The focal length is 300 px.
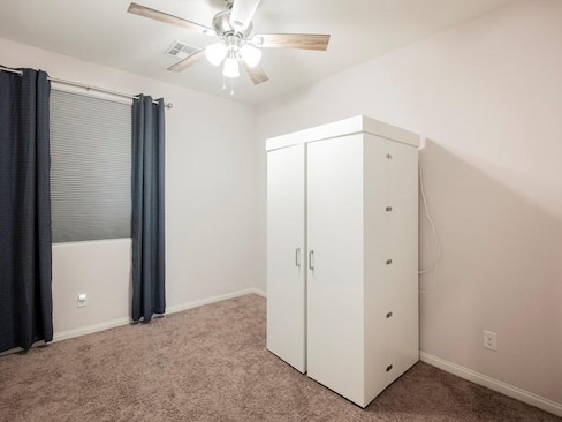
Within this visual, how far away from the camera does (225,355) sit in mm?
2573

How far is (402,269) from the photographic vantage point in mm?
2356

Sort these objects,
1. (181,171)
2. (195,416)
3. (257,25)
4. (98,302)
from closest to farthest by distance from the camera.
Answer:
(195,416) → (257,25) → (98,302) → (181,171)

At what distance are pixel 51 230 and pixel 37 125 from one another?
925mm

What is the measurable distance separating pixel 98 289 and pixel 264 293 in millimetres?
2029

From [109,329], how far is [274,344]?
1.72 m

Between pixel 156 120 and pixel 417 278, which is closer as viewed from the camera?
pixel 417 278

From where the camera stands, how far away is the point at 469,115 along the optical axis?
2.33m

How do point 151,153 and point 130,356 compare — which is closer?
point 130,356

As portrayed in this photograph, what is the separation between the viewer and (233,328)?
3123 millimetres

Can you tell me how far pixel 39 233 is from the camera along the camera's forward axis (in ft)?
8.13

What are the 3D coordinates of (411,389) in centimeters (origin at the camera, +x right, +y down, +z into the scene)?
(91, 125, 223)

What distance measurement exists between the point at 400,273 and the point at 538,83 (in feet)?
5.04

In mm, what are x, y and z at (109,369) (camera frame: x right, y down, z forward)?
(-1339, 1229, 2301)

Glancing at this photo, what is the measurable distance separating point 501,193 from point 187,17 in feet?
8.46

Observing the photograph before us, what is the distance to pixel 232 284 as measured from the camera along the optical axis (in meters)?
4.07

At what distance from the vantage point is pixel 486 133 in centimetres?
226

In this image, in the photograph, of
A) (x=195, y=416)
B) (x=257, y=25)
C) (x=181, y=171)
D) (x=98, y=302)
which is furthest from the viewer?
(x=181, y=171)

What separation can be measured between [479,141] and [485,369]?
164 centimetres

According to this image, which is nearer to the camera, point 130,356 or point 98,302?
point 130,356

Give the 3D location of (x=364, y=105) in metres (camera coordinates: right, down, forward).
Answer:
(0.80, -1.04, 2.97)

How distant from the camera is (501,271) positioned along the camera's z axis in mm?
2225

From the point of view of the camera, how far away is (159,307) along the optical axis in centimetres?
326
